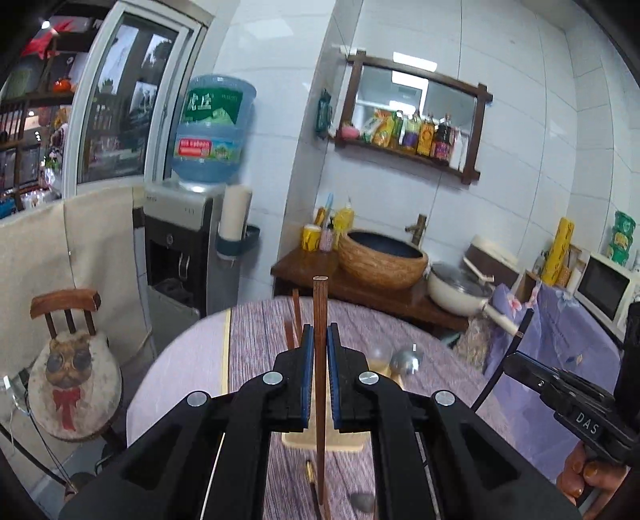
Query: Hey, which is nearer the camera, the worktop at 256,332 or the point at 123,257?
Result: the worktop at 256,332
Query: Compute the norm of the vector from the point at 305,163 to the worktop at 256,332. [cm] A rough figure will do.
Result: 69 cm
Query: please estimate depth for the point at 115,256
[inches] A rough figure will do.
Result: 26 in
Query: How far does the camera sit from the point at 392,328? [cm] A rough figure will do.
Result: 68 cm
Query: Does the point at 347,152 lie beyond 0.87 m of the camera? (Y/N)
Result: Y
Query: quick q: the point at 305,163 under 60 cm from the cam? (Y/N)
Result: N
